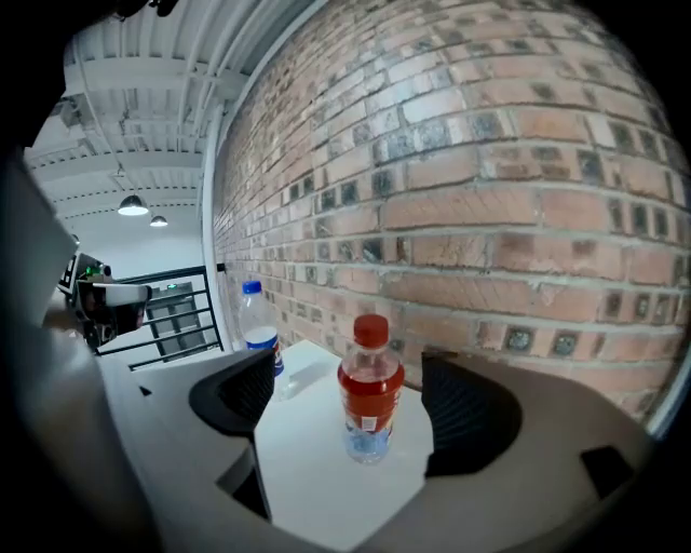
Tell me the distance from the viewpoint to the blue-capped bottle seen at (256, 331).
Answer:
24.3 cm
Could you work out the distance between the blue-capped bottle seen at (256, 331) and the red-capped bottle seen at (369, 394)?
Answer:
22.8 cm
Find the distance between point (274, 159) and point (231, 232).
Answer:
78.4 cm
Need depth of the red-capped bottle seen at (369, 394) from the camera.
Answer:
8.6 cm
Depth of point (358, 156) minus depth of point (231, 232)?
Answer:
-74.2 cm
